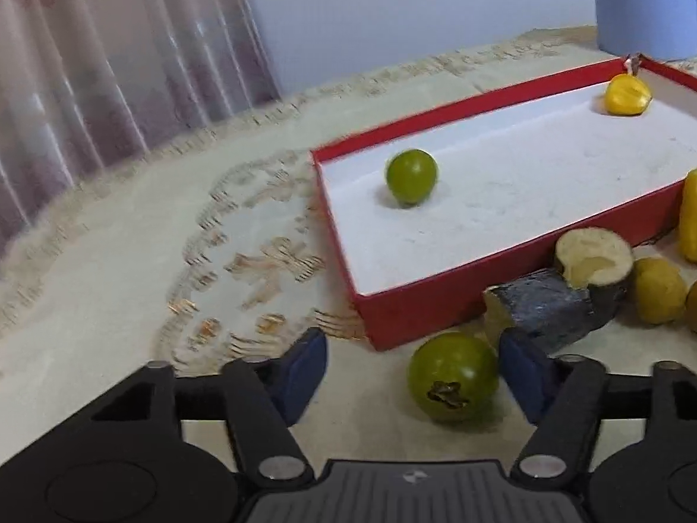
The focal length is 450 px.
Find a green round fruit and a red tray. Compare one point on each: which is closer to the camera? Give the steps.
Green round fruit: pixel (454, 369), depth ≈ 15.2 cm
Red tray: pixel (399, 313), depth ≈ 18.8 cm
Comparison: 15.2 < 18.8
Closer to the camera: green round fruit
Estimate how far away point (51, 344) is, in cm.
25.1
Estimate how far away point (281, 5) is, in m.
1.160
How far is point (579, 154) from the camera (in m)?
0.307
